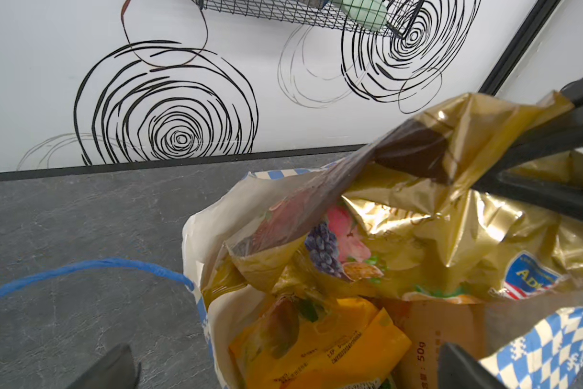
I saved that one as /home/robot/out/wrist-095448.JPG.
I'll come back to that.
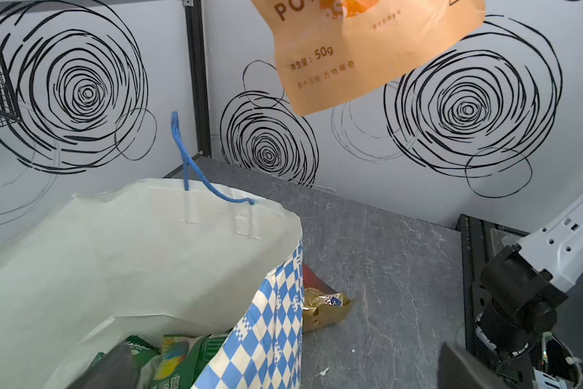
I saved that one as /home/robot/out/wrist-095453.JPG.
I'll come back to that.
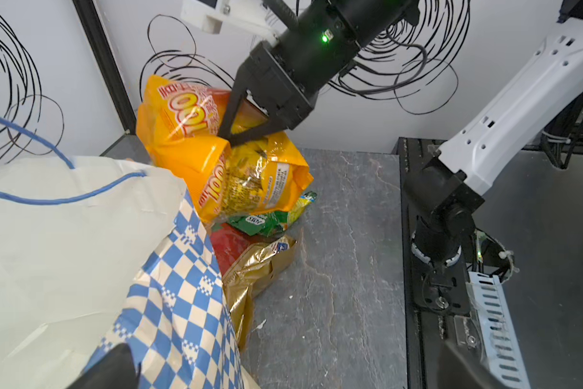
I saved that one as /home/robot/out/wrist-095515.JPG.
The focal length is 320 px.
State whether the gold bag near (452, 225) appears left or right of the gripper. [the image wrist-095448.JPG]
Right.

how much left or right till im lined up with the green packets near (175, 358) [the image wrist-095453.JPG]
Left 133 mm.

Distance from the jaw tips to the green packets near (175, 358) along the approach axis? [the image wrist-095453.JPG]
193 mm.

